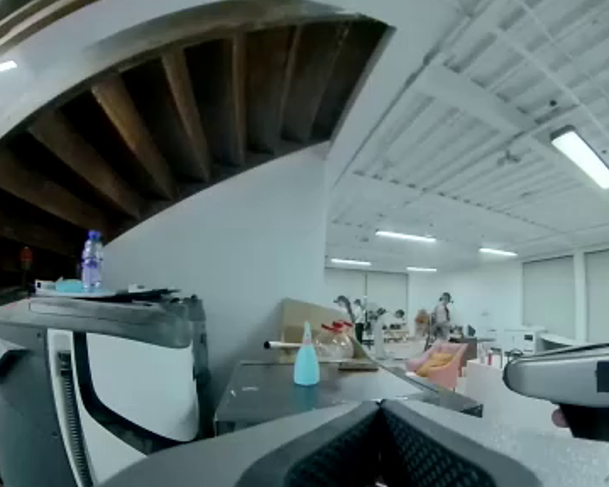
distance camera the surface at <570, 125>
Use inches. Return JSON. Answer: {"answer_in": 41.1}
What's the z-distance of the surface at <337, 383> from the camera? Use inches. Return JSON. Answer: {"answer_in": 30.9}
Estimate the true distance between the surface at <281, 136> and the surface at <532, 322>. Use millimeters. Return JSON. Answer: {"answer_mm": 5931}
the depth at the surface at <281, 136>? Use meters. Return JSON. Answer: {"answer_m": 2.189}
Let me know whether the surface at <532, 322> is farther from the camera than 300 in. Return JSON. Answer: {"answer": false}
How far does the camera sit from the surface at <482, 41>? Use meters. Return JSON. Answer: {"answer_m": 1.092}
